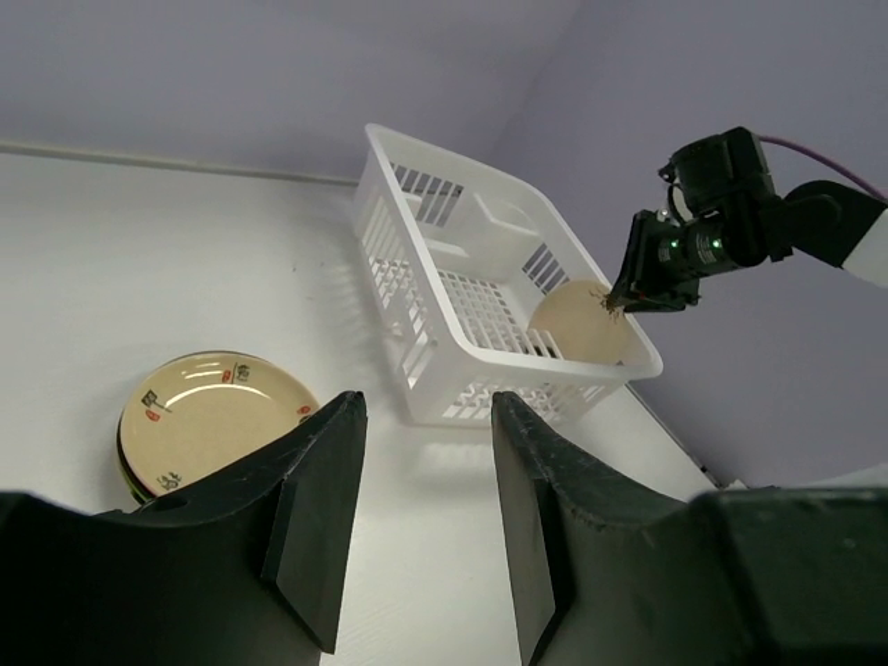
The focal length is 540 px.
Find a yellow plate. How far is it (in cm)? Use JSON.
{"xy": [208, 416], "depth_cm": 45.4}
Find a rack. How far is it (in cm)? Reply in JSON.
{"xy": [475, 364], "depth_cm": 49.7}
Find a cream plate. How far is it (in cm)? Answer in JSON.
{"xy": [576, 319], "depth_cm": 71.0}
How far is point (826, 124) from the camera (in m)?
0.686
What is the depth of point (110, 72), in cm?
58.8
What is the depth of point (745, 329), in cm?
78.8
